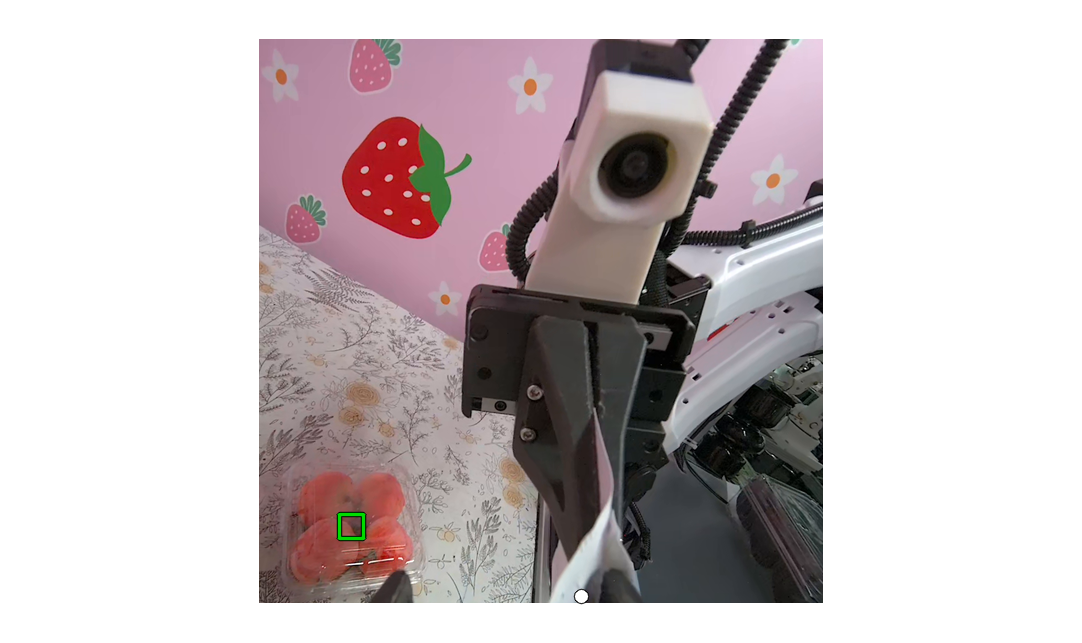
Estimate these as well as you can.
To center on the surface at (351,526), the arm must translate left.
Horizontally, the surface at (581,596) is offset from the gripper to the right.
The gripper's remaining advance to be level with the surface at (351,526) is 5in.
